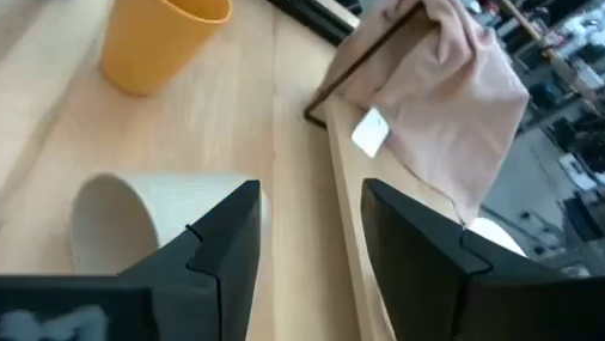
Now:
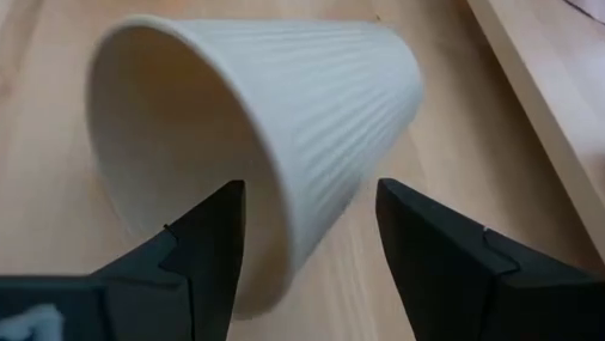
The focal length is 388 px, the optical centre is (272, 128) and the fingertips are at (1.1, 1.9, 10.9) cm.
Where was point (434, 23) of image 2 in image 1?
[315, 163]
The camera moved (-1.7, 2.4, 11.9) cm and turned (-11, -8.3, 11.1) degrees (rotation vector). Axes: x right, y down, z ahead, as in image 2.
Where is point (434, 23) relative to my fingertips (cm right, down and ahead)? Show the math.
Same point in image 1: (315, 163)
Lens distortion: small
With the camera's turn undone = (315, 163) rotated by (11, 8.3, -11.1) degrees = (372, 74)
Shift in x = 372 - 434 = -62 px
Pixels from centre = 372 - 272 = 100 px
Depth = (focal length * move right - pixels from centre * move ahead) / shift = (388 * (-1.7) - 100 * 11.9) / (-62) = (-659.6 - 1190) / (-62) = -1849.6 / (-62) = 29.8 cm
Right of the camera = (x - centre x) * depth / focal length = (434 - 272) * 29.8 / 388 = 12.4 cm
Down from the camera = (y - centre y) * depth / focal length = (23 - 128) * 29.8 / 388 = -8.1 cm
Offset = (right, down, depth) - fingertips = (12.4, -8.1, 29.8) - (1.1, 1.9, 10.9) = (11.3, -10.0, 18.9) cm
Between the fingers? no
